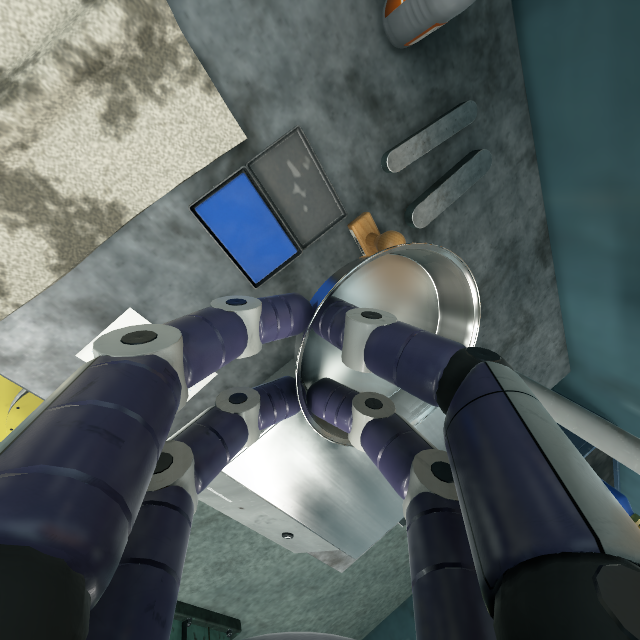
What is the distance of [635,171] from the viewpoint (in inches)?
14.71

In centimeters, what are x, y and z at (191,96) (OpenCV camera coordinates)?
(-11.6, -20.3, 27.9)

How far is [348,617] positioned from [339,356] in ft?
11.32

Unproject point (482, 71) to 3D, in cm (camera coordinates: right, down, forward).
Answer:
(20.0, -30.6, 37.9)

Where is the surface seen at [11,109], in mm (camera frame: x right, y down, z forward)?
(-232, -158, 232)

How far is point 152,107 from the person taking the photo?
27.3 cm

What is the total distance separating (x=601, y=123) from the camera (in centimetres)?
37.0

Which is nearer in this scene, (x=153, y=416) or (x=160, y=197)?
(x=153, y=416)

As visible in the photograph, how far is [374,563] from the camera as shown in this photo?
8.000ft

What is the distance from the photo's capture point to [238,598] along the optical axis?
6.472ft

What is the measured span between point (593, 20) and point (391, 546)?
300.2cm

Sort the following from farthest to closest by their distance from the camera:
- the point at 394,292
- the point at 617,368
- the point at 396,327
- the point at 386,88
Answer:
1. the point at 617,368
2. the point at 386,88
3. the point at 394,292
4. the point at 396,327

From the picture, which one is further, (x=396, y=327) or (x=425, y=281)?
(x=425, y=281)

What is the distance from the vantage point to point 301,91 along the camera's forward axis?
0.32 meters

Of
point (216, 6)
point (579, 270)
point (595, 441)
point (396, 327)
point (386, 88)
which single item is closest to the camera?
point (396, 327)

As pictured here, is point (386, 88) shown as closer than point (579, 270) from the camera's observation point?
Yes

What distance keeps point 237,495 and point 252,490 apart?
0.05 m

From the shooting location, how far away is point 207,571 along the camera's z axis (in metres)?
1.78

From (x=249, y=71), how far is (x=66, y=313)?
0.30 meters

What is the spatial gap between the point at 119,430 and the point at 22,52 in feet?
1.09

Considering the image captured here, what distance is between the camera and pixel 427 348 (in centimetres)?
12.4

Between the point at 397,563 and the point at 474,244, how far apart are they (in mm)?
3038

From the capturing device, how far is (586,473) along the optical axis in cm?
6.4
